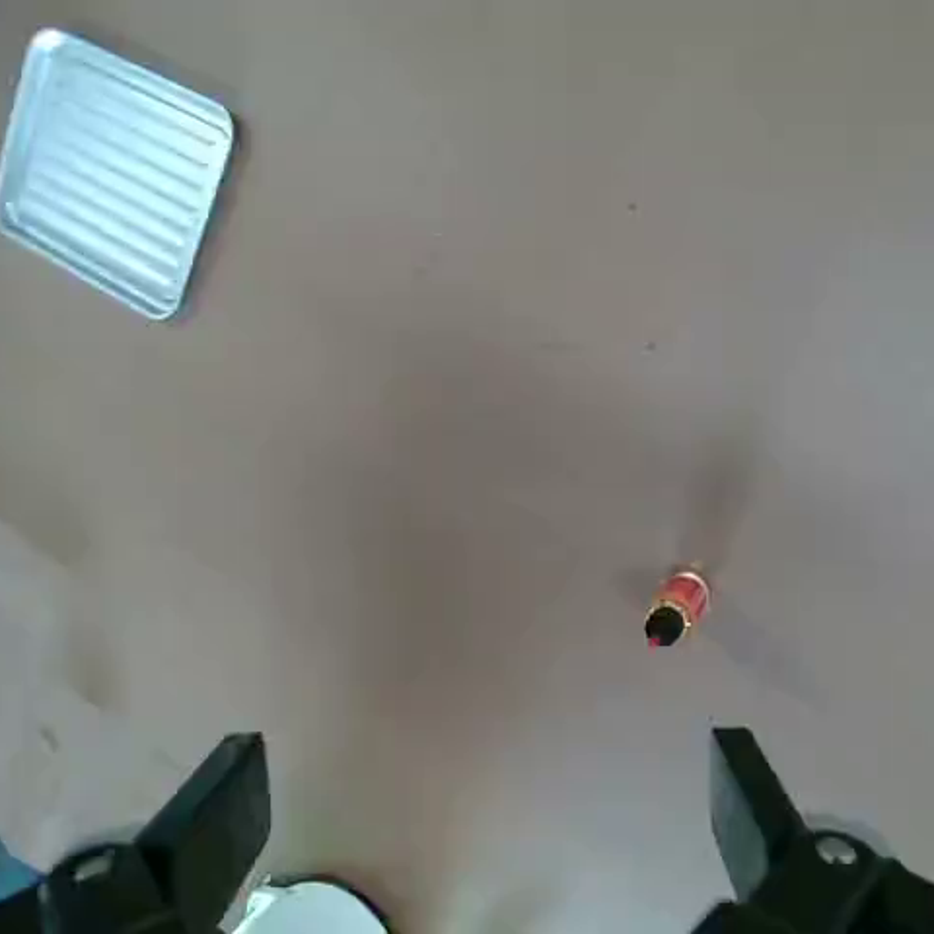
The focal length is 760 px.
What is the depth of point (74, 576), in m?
0.77
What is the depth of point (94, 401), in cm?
74.0
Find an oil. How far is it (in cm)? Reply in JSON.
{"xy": [676, 604], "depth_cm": 47.8}
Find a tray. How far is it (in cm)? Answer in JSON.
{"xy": [111, 172], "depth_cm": 70.1}
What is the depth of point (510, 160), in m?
0.57
